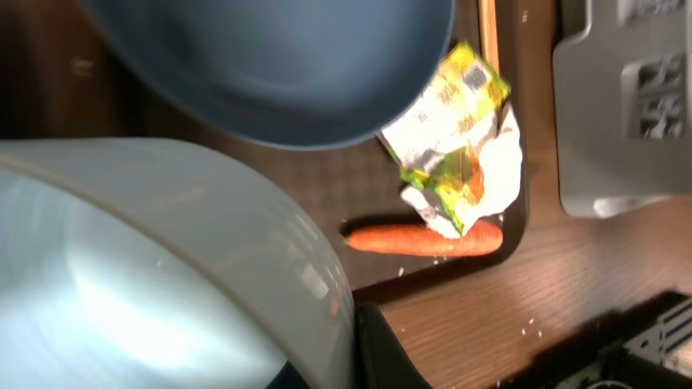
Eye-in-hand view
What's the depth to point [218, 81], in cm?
20.2 cm
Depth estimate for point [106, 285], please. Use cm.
11.5 cm
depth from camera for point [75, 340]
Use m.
0.113 m
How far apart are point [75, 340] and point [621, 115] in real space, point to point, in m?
0.390 m
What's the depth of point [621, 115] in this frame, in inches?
11.8 in
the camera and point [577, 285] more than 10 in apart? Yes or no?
yes
